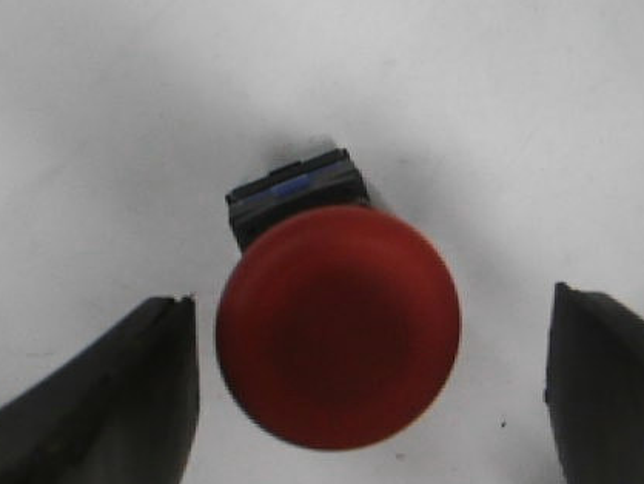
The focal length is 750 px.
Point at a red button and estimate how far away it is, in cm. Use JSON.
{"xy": [338, 336], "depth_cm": 11.7}
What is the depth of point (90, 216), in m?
0.18
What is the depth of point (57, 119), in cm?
17.9
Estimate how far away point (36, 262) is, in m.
0.18
